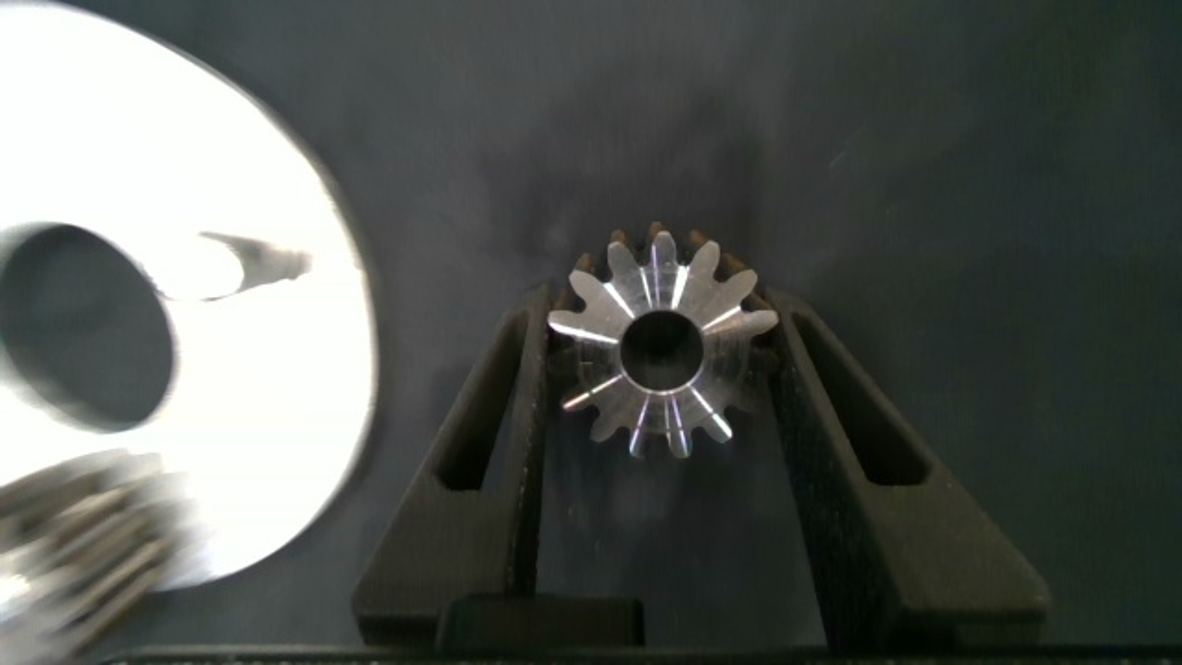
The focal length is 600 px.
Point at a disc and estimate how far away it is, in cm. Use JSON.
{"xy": [157, 178], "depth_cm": 12.8}
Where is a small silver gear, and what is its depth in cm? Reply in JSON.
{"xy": [675, 372], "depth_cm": 11.4}
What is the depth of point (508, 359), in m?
0.100
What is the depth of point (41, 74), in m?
0.124
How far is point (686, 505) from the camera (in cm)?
14.9
